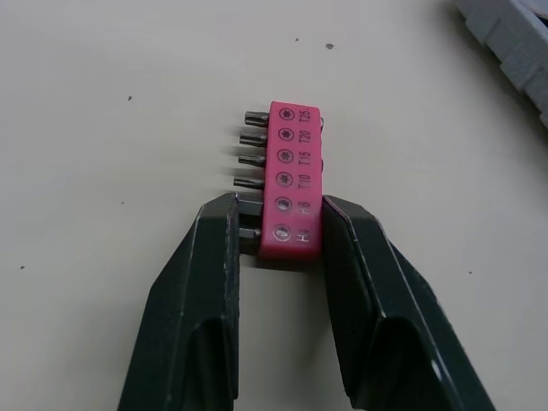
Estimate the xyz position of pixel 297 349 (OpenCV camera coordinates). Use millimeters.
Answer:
(6, 35, 85)

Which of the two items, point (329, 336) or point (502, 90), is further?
point (502, 90)

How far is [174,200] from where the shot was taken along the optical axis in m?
0.100

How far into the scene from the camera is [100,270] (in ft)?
0.295

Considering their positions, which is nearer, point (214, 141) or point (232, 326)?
point (232, 326)

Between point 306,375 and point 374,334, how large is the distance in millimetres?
30

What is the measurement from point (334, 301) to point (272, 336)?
1.8 centimetres

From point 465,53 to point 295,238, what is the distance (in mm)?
117

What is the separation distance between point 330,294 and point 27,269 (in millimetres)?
77

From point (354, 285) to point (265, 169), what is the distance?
0.145 ft

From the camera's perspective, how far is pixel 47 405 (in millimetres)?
75

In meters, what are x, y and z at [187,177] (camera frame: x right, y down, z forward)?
(-0.025, -0.008, 0.104)

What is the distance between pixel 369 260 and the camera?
0.217 feet

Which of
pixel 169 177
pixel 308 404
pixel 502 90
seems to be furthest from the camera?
pixel 502 90

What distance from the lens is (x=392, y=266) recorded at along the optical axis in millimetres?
66

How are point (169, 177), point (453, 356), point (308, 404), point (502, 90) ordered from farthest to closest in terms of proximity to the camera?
point (502, 90)
point (169, 177)
point (308, 404)
point (453, 356)

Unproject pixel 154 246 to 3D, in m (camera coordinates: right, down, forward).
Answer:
(-0.031, 0.011, 0.093)

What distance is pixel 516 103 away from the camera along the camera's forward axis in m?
0.136

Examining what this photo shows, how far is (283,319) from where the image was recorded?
8.8cm

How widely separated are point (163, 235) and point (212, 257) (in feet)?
0.106

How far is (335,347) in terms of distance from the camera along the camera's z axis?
0.079 metres

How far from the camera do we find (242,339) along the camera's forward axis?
8.4cm

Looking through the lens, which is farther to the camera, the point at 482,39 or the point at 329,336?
the point at 482,39
